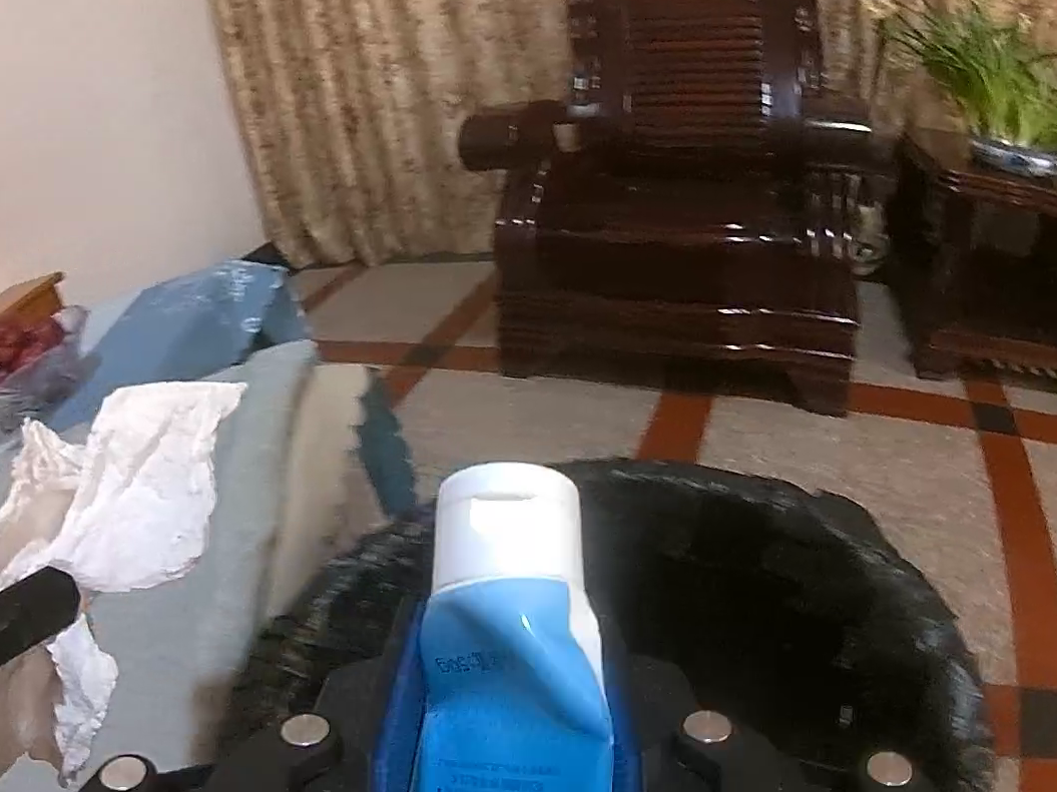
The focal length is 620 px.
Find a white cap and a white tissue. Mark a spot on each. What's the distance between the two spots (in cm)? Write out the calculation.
White cap: pixel (505, 521), depth ≈ 10.8 cm
White tissue: pixel (121, 507), depth ≈ 16.0 cm
Gap across the image ≈ 11.5 cm
Depth gap = 16.0 - 10.8 = 5.2 cm
Straight-line distance = √(gap across the image² + depth gap²) = √(11.5² + 5.2²) = 12.6 cm
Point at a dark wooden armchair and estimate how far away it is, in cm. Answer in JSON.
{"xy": [678, 208], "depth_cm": 125.6}
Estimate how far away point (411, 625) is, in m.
0.108
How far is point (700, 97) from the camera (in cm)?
140.2
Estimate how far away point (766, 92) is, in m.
1.310
